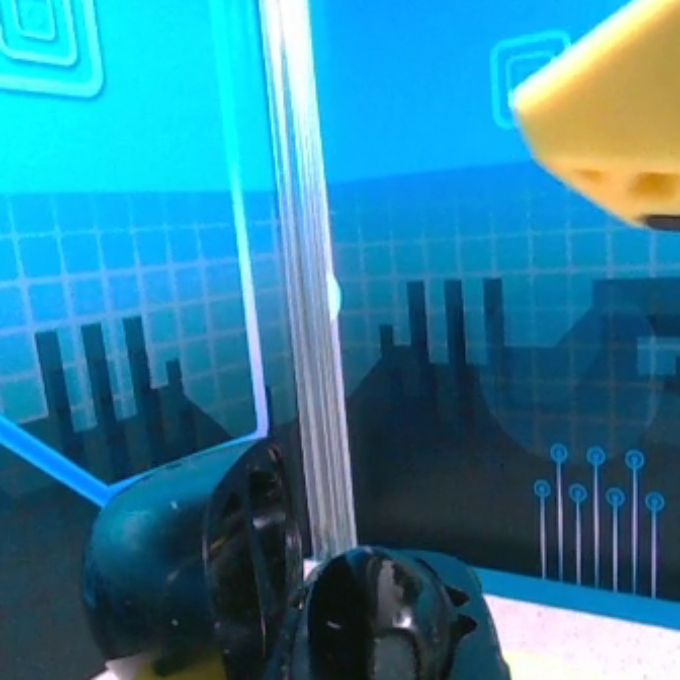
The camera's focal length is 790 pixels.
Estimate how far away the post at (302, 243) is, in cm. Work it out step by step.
Physical span ≈ 5.6 cm
Edges: (278, 245), (330, 241)
Span in the image = sqrt((330 - 278)^2 + (245 - 241)^2) = 52 px
Distance = focal length * physical span / span in the image = 790 * 5.6 / 52 = 85.1 cm
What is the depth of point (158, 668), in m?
0.067
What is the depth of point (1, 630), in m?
0.595
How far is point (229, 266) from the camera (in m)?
0.779
